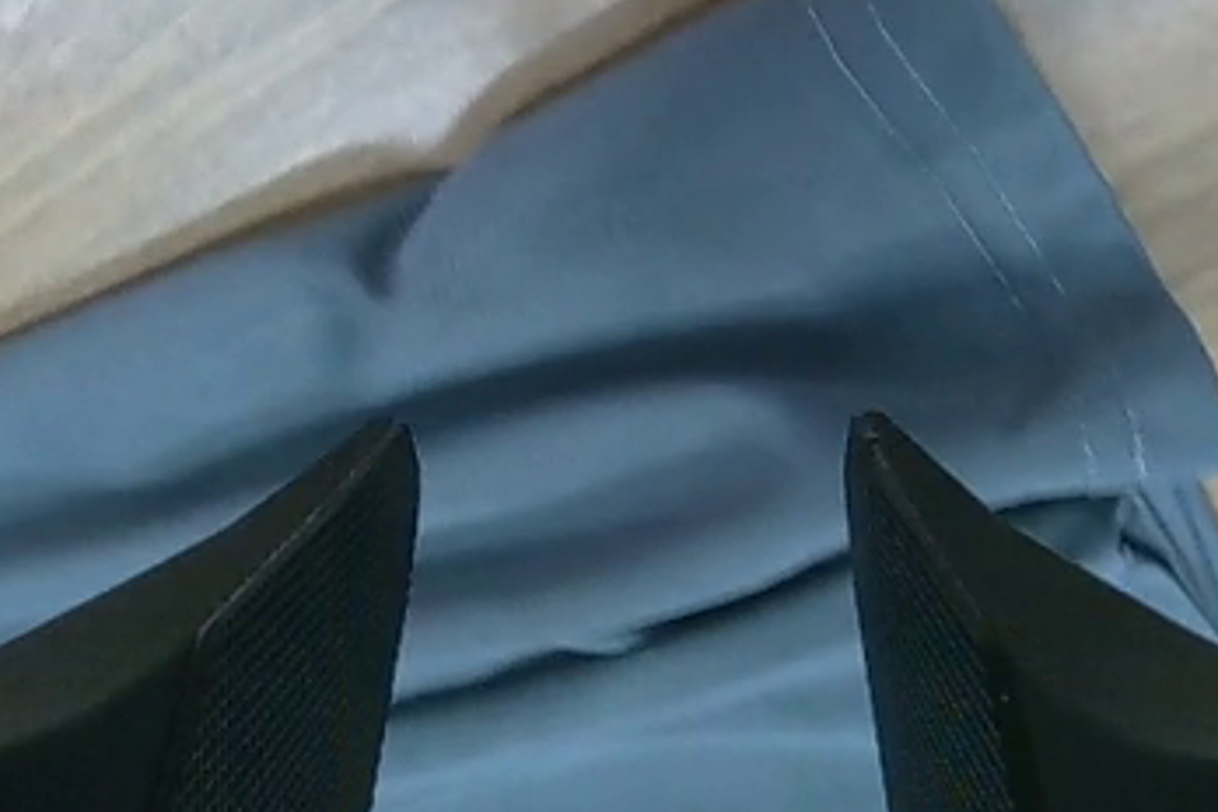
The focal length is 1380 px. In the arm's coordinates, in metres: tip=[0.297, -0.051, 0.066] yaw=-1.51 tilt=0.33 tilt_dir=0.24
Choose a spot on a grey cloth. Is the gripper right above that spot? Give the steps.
Grey cloth: at (820, 211)
Where the gripper would land: (653, 226)
Error right in the image: about 0.023 m
Error up in the image: about 0.003 m
Image right, in the arm's axes = (cos(yaw), sin(yaw)) = (cos(-1.51), sin(-1.51)) = (0.061, -0.998)
Image up, in the arm's axes = (-sin(yaw), cos(yaw)) = (0.998, 0.061)
Move = error right * image right + error up * image up = 0.023 * (0.061, -0.998) + 0.003 * (0.998, 0.061) = (0.004, -0.023) m
Target = tip + move = (0.297, -0.051) + (0.004, -0.023) = (0.301, -0.074) m
Length of the move = sqrt(0.004^2 + (-0.023)^2) = 0.023 m
Lined up (within 0.02 m)? 0.023 >= 0.02, so no
